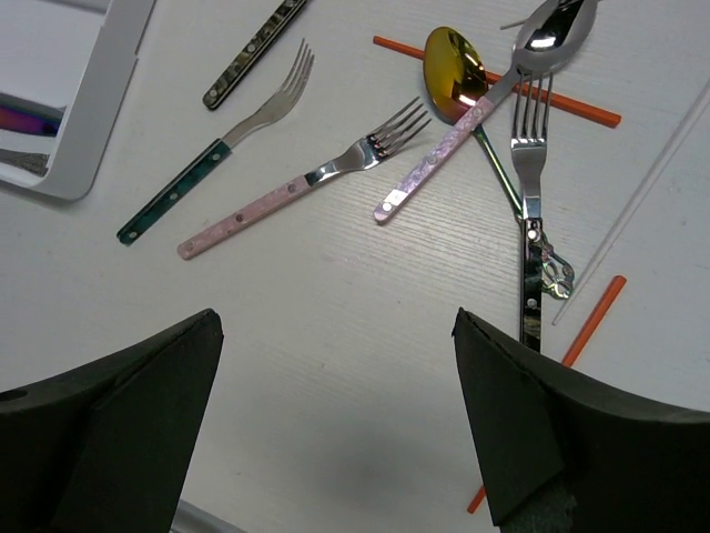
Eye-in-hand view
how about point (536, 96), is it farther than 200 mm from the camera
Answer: Yes.
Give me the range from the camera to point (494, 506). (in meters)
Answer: Approx. 0.108 m.
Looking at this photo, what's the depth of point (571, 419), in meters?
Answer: Approx. 0.070 m.
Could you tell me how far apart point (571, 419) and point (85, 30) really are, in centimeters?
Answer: Approx. 46.9 cm.
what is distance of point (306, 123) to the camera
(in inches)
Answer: Approx. 13.3 in.
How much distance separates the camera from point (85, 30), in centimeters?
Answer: Approx. 37.4 cm.
